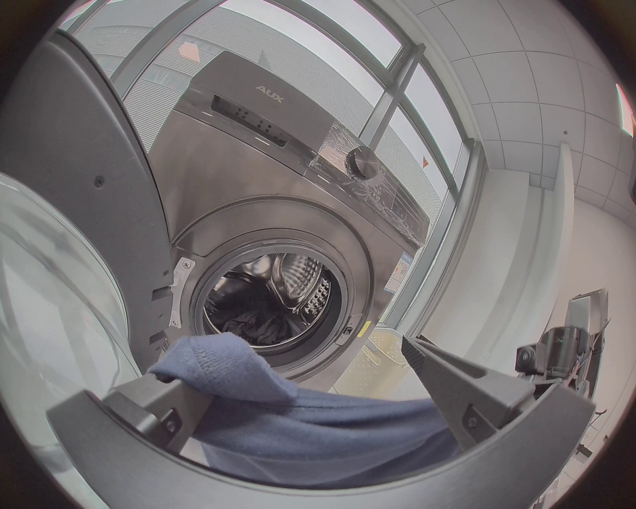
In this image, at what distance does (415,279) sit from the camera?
190.2 cm

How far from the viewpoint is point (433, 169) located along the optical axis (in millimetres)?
1564

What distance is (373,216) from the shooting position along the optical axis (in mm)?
323

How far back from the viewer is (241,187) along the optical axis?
0.713 ft

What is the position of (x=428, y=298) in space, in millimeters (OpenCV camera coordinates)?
(1285, 526, 1769)

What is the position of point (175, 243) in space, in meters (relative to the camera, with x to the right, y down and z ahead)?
(-0.204, -0.014, 0.203)

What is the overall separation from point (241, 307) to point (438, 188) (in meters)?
2.283

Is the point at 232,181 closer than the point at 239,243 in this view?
Yes

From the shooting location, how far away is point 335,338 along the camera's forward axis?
1.354 ft

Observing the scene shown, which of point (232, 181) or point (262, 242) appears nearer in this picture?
point (232, 181)

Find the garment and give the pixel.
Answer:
[265, 404]

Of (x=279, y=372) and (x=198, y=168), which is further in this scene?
(x=279, y=372)

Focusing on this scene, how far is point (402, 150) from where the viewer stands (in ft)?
4.136

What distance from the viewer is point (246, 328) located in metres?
0.438

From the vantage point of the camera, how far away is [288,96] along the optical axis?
0.194 meters

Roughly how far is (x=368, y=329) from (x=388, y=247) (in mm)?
239

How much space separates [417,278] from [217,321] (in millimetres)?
2070

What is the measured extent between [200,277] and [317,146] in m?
0.266
